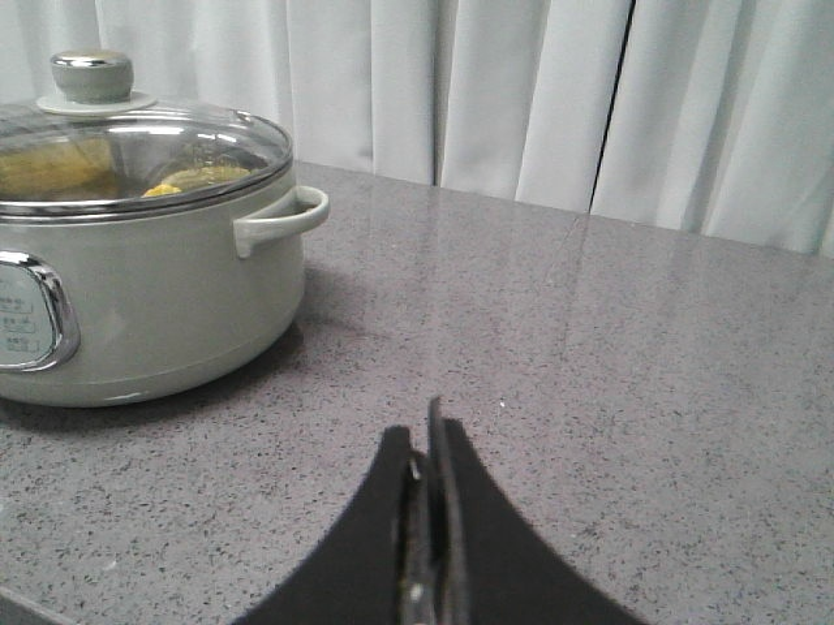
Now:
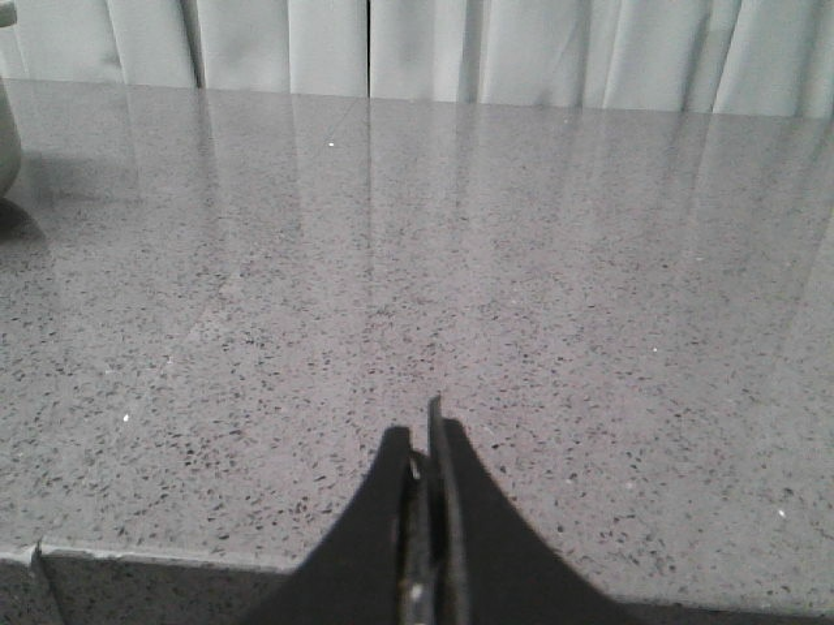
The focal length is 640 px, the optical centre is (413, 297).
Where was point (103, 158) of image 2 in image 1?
[357, 274]
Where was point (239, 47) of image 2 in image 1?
[476, 155]
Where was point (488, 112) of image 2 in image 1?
[711, 246]
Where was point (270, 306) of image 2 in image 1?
hidden
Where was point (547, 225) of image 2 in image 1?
[764, 436]
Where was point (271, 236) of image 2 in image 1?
[493, 400]
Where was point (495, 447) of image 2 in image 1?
out of view
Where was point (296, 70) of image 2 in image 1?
[524, 181]
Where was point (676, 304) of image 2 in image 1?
out of view
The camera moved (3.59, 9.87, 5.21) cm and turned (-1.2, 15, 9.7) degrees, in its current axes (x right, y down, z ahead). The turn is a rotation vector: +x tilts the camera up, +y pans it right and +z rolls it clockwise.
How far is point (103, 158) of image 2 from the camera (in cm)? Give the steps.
In image 1: (357, 274)
Lens distortion: small
With the camera's turn undone = (357, 274) rotated by (1.2, -15, -9.7) degrees = (176, 284)
Shift in y = 284 − 158 = 126 px
Pixels from centre = 284 − 297 = -13 px
Depth = (focal length × move down − pixels from centre × move ahead) ÷ shift = (640 × 9.87 − (-13) × 5.21) ÷ 126 = (6316.8 − (-67.73)) ÷ 126 = 6384.53 ÷ 126 = 50.7 cm
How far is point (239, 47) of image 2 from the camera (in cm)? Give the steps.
In image 1: (476, 155)
Lens distortion: small
With the camera's turn undone = (476, 155) rotated by (1.2, -15, -9.7) degrees = (281, 144)
Shift in y = 144 − 47 = 97 px
Pixels from centre = 144 − 297 = -153 px
Depth = (focal length × move down − pixels from centre × move ahead) ÷ shift = (640 × 9.87 − (-153) × 5.21) ÷ 97 = (6316.8 − (-797.13)) ÷ 97 = 7113.93 ÷ 97 = 73.3 cm
